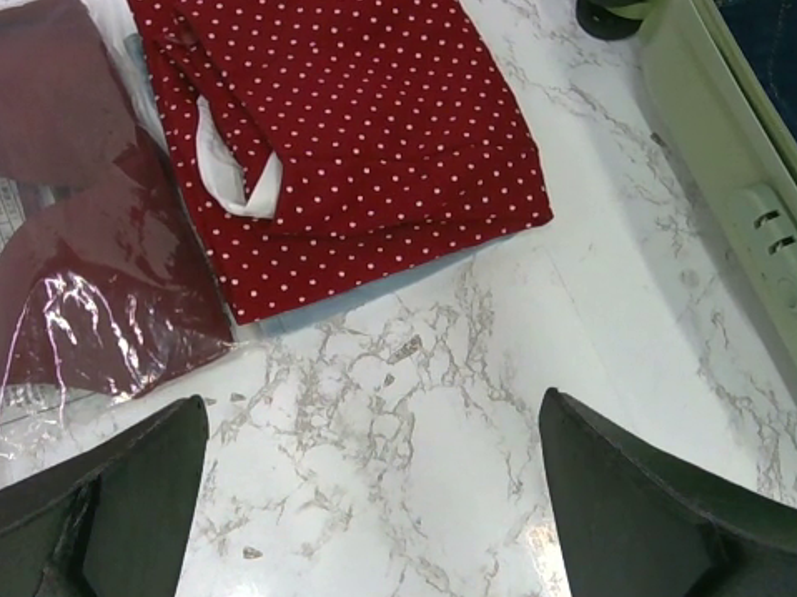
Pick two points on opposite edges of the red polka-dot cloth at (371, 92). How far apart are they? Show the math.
Physical size: about 21.0 cm
Edge pixels: (173, 160), (488, 53)
Size in the image = sqrt((488 - 173)^2 + (160 - 53)^2) = 333 px
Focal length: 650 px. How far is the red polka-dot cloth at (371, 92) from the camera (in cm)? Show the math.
Depth = focal length * physical size / size in the image = 650 * 21.0 / 333 = 41.0 cm
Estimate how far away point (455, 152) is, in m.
0.39
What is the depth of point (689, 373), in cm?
40.5
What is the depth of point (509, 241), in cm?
43.1
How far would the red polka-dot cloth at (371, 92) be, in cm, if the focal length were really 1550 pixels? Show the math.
Depth = focal length * physical size / size in the image = 1550 * 21.0 / 333 = 97.7 cm
